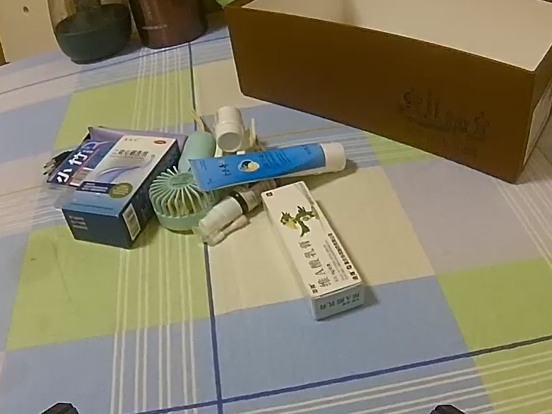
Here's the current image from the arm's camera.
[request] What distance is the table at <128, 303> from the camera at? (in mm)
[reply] 418 mm
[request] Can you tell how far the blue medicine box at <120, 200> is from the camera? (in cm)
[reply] 44.6 cm
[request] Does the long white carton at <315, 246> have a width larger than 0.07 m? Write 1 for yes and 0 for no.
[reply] 0
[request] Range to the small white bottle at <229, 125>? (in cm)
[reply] 47.7 cm
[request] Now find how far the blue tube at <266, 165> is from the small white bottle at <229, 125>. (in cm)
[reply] 5.7 cm
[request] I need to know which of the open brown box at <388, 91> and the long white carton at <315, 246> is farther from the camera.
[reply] The open brown box
